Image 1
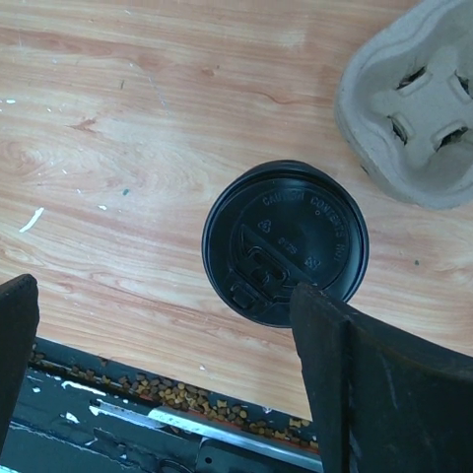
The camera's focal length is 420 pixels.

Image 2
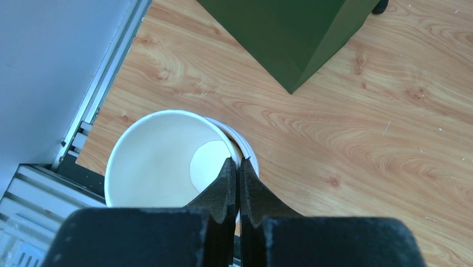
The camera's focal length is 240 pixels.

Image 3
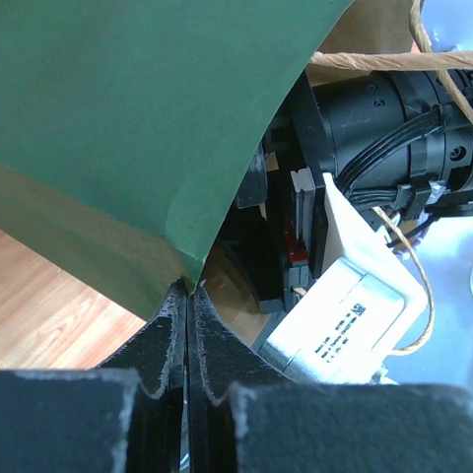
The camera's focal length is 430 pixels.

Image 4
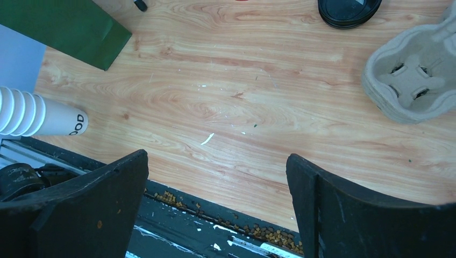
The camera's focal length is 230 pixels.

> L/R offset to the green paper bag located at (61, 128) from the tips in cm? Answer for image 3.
4.3 left
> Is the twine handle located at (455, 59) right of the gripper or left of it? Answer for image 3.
right
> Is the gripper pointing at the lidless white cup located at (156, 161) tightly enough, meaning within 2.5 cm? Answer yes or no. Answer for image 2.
no
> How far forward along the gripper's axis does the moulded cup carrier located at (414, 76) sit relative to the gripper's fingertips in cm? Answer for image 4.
17.1
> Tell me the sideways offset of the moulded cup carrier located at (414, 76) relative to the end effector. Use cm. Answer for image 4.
26.1 right
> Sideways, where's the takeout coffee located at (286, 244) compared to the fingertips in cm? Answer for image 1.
6.1 right
